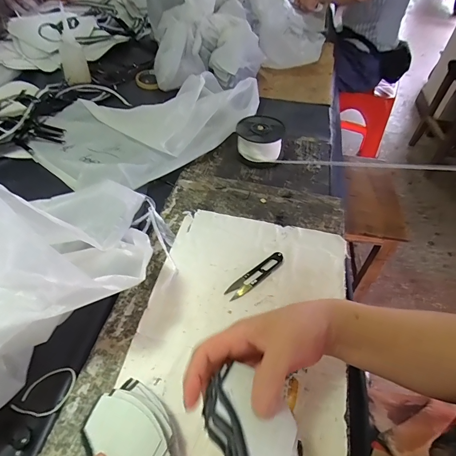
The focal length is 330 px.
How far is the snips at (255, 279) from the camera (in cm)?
46.2
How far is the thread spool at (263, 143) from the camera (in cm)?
64.6
